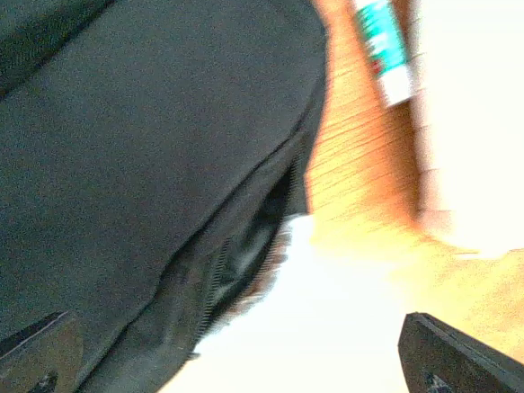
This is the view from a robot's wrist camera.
- Relative to the claw's center line in the wrist camera, how far up or down is the bag near x=137, y=125? A rough figure will do. Spell it out.
- Four centimetres up
- In which direction and by how much should the end effector translate sideways to align with the bag near x=137, y=125? A rough figure will do. Spell it out.
- Five centimetres left
- How far is the bag near x=137, y=125 in front of your fingers, counting only the direction they point? A rough figure will do. Spell it out.
- Nine centimetres
